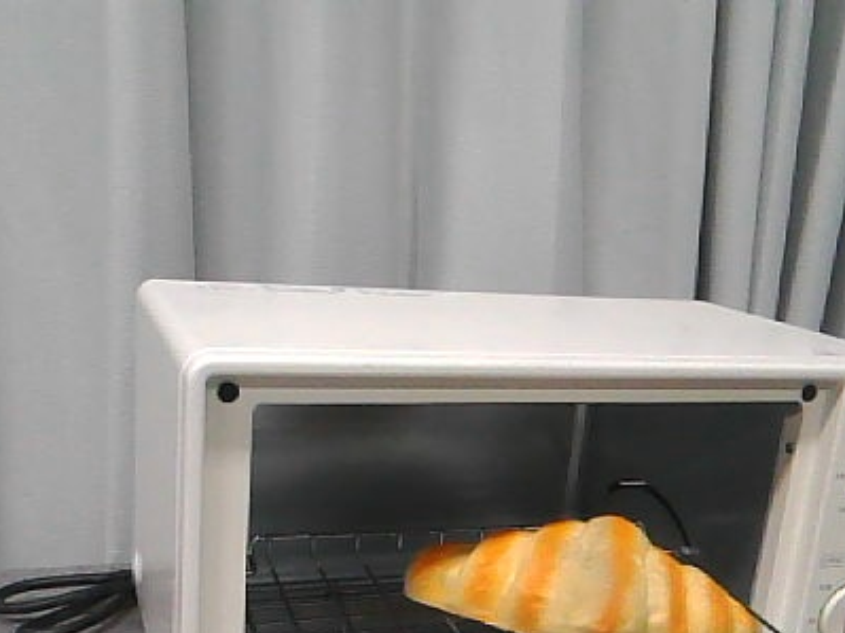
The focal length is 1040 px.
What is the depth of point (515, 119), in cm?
69.4
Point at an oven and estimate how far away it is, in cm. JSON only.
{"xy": [333, 432], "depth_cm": 59.2}
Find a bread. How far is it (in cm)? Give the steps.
Pixel: (583, 587)
Edge pixels: (405, 579), (723, 590)
Apparent size = sqrt((723 - 405)^2 + (590 - 579)^2) = 318 px
Physical size: about 14.1 cm
Depth = focal length * physical size / apparent size = 1040 * 14.1 / 318 = 46.1 cm
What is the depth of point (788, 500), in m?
0.500
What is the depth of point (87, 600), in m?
0.614
